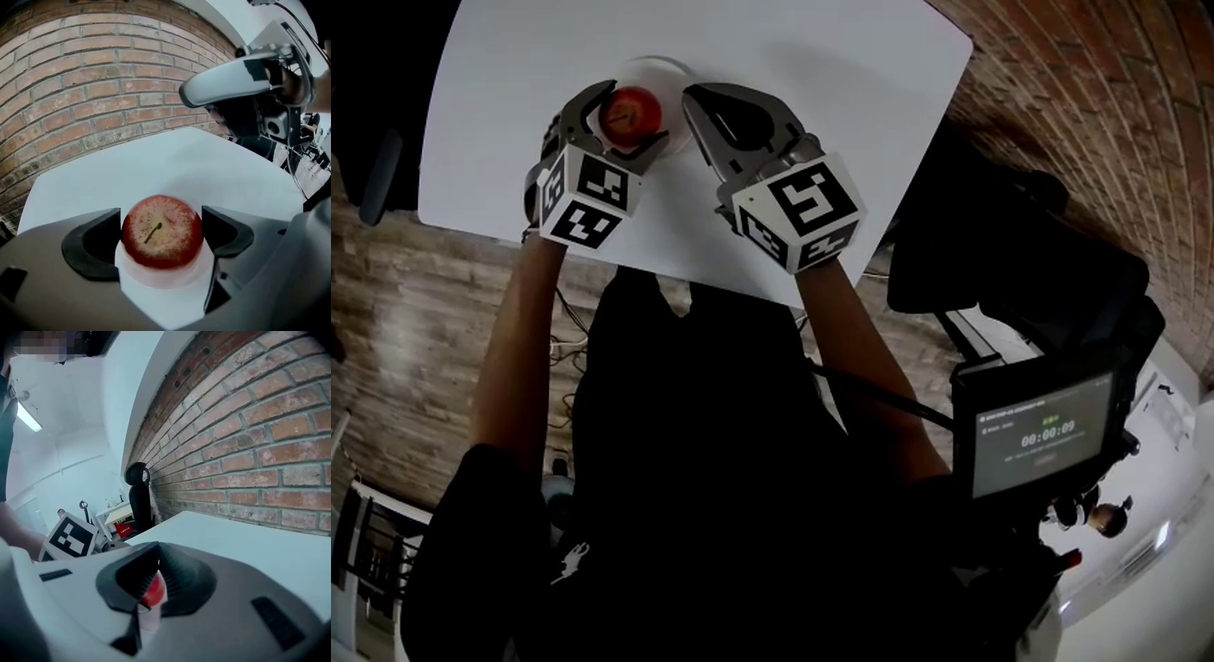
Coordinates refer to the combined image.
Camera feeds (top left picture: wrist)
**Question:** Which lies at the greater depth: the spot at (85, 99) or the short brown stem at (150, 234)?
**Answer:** the spot at (85, 99)

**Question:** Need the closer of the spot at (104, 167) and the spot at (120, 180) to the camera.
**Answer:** the spot at (120, 180)

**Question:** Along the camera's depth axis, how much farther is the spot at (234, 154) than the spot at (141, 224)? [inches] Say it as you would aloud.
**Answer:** nine inches

